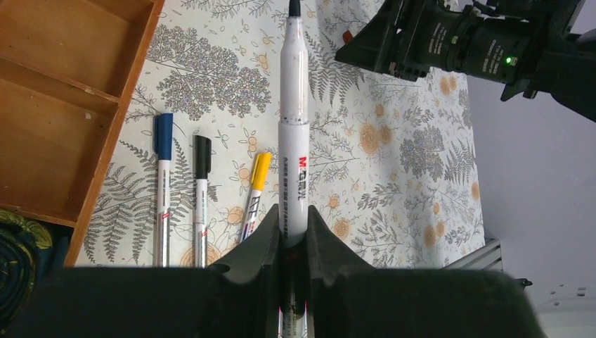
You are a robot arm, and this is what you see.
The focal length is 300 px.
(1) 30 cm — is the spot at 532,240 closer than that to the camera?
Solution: no
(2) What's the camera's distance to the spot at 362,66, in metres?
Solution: Estimated at 0.373 m.
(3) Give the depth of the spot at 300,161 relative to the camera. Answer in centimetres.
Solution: It's 9.5 cm away.
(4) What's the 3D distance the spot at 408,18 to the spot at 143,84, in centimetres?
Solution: roughly 27.9 cm
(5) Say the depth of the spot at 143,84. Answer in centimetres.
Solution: It's about 26.1 cm away.
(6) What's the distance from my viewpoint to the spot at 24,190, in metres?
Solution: About 0.206 m from the camera.
